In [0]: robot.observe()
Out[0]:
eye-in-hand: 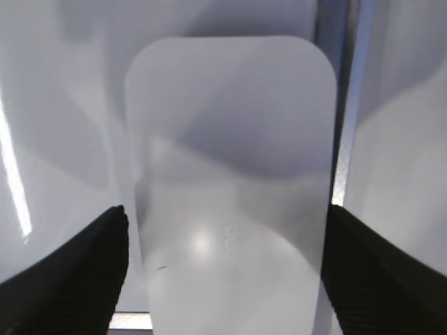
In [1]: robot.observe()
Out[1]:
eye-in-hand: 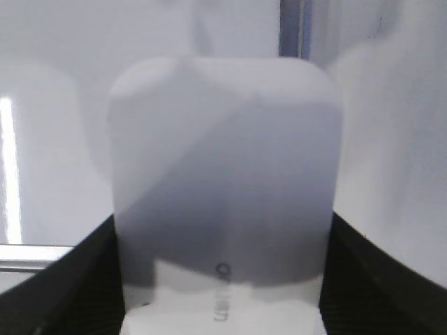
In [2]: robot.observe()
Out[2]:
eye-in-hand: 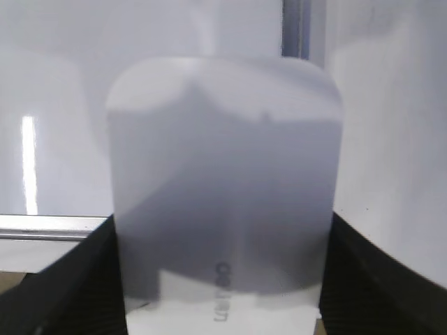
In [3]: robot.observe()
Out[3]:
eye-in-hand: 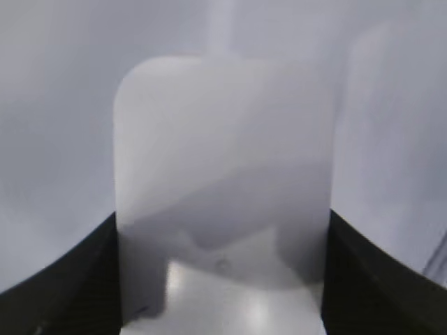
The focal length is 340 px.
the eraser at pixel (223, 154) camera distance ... 94 millimetres
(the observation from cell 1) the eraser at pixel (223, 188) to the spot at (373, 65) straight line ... 162 millimetres
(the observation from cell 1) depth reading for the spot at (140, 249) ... 99 millimetres
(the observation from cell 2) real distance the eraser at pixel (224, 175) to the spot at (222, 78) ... 26 millimetres
